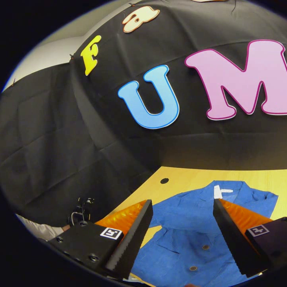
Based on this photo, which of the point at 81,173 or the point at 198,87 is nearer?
the point at 198,87

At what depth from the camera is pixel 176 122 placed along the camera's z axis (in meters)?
0.567

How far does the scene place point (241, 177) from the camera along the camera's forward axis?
17.54 inches

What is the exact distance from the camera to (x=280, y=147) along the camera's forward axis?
0.281m

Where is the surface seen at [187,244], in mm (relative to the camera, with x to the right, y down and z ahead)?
(111, 385, 286)

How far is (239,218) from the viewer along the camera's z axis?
0.228 ft

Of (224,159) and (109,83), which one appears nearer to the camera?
(224,159)

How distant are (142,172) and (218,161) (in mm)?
669

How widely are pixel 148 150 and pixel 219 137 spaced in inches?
18.48

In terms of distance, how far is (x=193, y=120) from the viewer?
506mm

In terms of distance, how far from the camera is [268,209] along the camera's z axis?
215mm

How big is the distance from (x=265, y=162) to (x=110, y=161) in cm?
102.7

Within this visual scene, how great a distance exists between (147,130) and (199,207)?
1.691ft

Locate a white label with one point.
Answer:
[220,192]

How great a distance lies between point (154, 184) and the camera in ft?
2.414

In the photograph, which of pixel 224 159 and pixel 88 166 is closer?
pixel 224 159

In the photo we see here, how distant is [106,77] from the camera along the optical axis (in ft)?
2.171

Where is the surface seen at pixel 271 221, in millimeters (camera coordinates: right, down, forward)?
(92, 72, 43)
